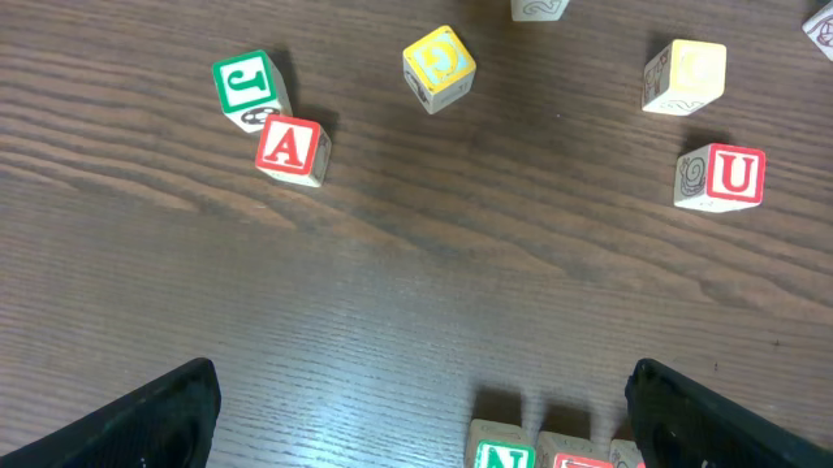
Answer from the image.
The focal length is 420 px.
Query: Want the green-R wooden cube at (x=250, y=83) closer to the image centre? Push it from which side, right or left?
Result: left
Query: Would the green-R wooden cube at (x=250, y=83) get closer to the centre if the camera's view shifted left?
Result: yes
